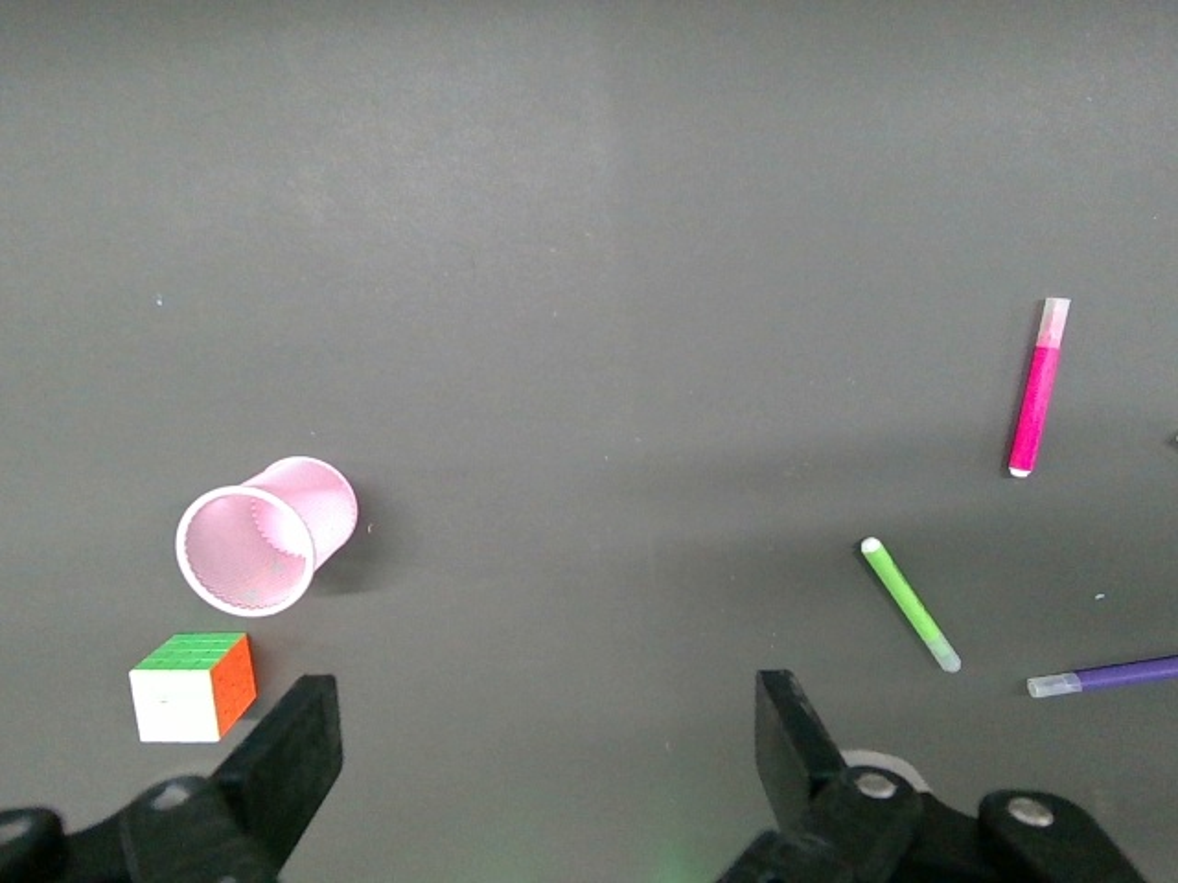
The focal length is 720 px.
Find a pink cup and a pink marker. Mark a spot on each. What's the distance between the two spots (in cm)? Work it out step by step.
Pink cup: at (254, 538), depth ≈ 53.9 cm
Pink marker: at (1033, 418), depth ≈ 51.9 cm
Difference in the image plane ≈ 58.6 cm
Depth difference = 53.9 − 51.9 = 2.0 cm
Distance = √(difference in the image plane² + depth difference²) = √(58.6² + 2.0²) = 58.6 cm
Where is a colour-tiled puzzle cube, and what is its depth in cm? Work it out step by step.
Location: (194, 685)
Opposite edges: (192, 633), (192, 742)
Size in the image = 742 − 633 = 109 px
Real size ≈ 8.3 cm
Distance = focal length × real size / size in the image = 720 × 8.3 / 109 = 54.8 cm
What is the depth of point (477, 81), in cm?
48.5
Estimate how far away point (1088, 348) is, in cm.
51.9
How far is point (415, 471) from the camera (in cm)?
54.7
